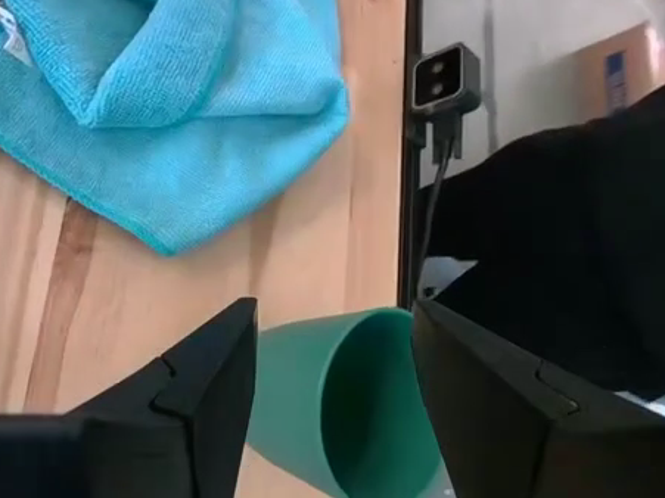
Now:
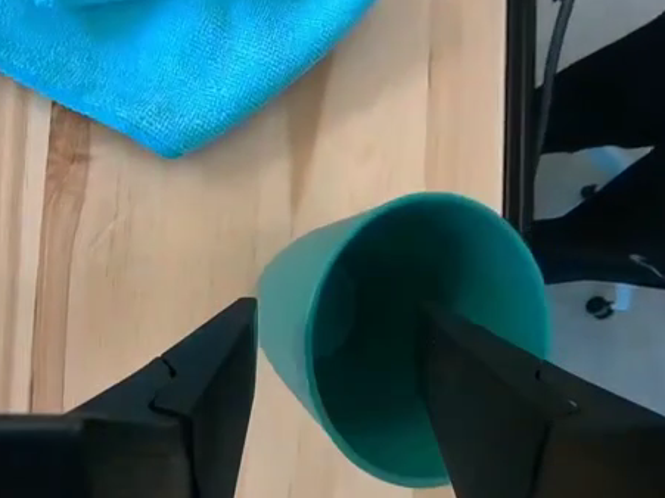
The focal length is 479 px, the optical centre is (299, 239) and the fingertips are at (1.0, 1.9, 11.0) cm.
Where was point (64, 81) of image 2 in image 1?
[84, 185]
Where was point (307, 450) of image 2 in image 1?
out of view
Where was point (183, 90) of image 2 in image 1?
[181, 203]
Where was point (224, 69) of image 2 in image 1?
[215, 190]
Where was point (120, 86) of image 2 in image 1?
[130, 193]
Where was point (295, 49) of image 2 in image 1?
[268, 180]
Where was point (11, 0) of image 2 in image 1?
[45, 114]
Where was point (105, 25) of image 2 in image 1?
[121, 145]
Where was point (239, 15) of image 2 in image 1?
[229, 150]
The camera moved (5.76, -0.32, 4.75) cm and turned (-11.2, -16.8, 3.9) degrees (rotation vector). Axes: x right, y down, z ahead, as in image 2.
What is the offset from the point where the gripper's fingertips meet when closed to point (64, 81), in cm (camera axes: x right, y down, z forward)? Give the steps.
In image 1: (84, 185)
Lens distortion: small
With the camera's turn undone = (84, 185) rotated by (11.2, 16.8, -3.9) degrees = (226, 105)
Shift in x = 226 - 64 = 162 px
Pixels from centre = 226 - 299 = -73 px
Depth = (focal length · move right - pixels from centre · move ahead) / shift = (479 · 5.76 - (-73) · 4.75) / 162 = (2759.04 - (-346.75)) / 162 = 3105.79 / 162 = 19.2 cm
Right of the camera = (x - centre x) · depth / focal length = (64 - 299) · 19.2 / 479 = -9.4 cm
Down from the camera = (y - centre y) · depth / focal length = (81 - 239) · 19.2 / 479 = -6.3 cm
Offset = (right, down, depth) - fingertips = (-9.4, -6.3, 19.2) - (1.0, 1.9, 11.0) = (-10.4, -8.2, 8.2) cm
Is that point where the fingertips would close? no
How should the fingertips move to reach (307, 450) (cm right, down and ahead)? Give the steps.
In image 1: out of view, so can't triangulate
Depth ≈ 22.9 cm
Right of the camera = (x - centre x) · depth / focal length = (307 - 299) · 22.9 / 479 = 0.4 cm
Down from the camera = (y - centre y) · depth / focal length = (450 - 239) · 22.9 / 479 = 10.1 cm
Offset = (right, down, depth) - fingertips = (0.4, 10.1, 22.9) - (1.0, 1.9, 11.0) = (-0.6, 8.2, 11.9) cm
Is that point where the fingertips would close? no
